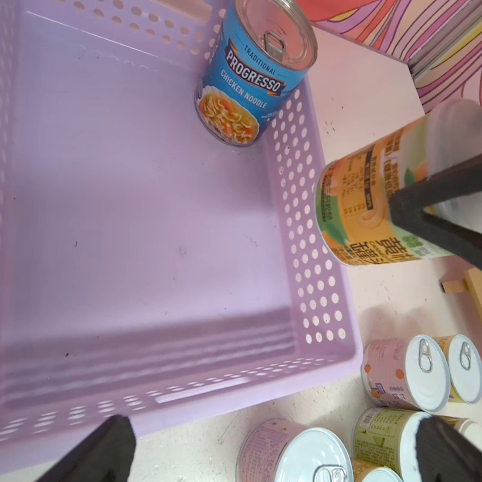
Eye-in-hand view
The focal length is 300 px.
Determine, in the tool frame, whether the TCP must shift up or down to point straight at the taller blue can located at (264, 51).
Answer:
To aim directly at the taller blue can located at (264, 51), the end effector must shift, in its own frame, up.
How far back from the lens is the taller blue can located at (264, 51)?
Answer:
The taller blue can located at (264, 51) sits about 246 mm away.
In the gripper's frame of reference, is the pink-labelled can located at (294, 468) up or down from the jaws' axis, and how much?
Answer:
For the arm to point straight at the pink-labelled can located at (294, 468), its up/down shift in the tool frame is 135 mm down.
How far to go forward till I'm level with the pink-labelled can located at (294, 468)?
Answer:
Roughly 69 mm ahead of the tips.
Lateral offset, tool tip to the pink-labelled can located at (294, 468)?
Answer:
For the pink-labelled can located at (294, 468): 15 mm to the right.
